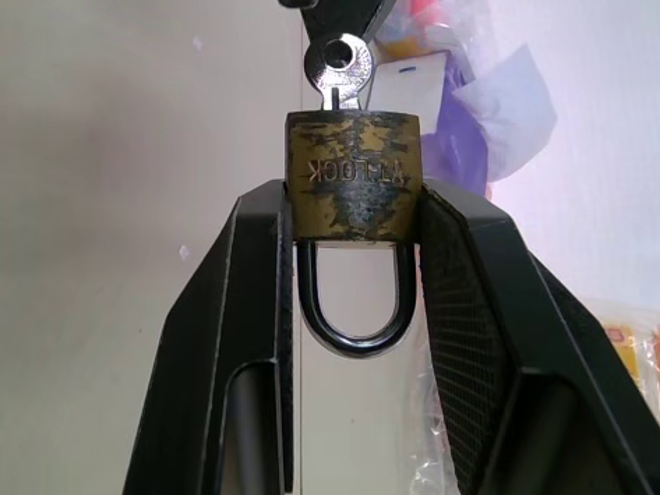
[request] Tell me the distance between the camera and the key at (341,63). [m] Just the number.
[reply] 0.11
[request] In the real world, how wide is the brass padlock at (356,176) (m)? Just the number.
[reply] 0.02
